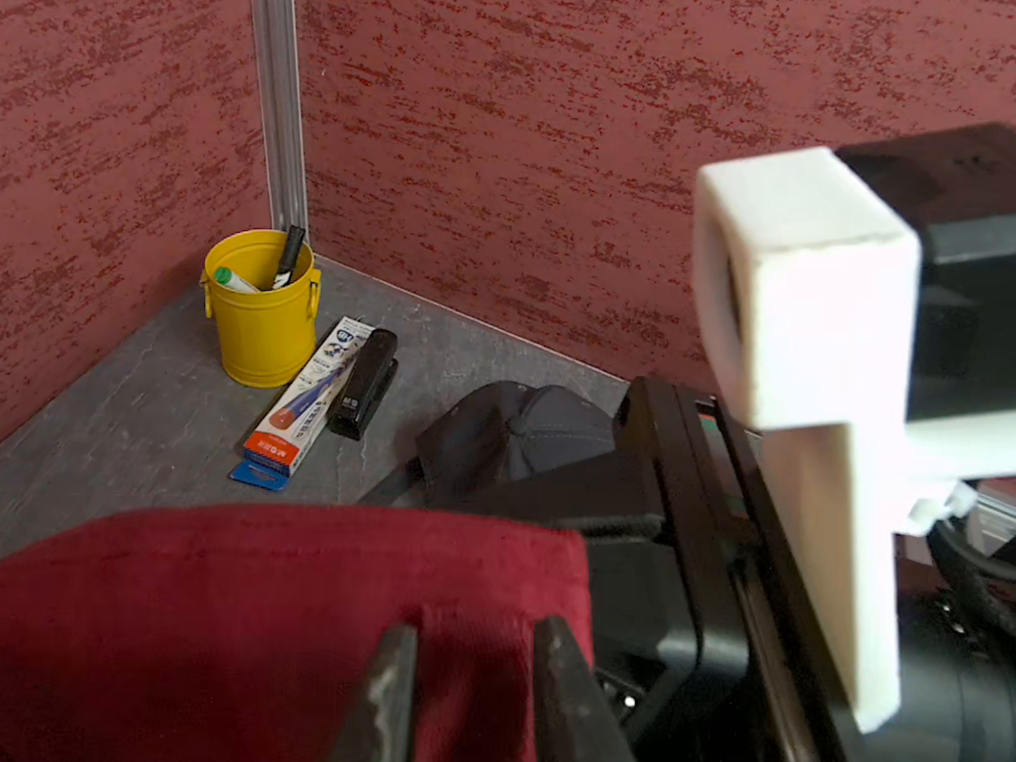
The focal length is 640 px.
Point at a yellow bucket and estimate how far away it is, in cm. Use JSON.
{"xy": [263, 325], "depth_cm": 59.0}
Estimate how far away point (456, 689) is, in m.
0.106
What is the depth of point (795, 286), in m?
0.080
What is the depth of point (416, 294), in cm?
84.7
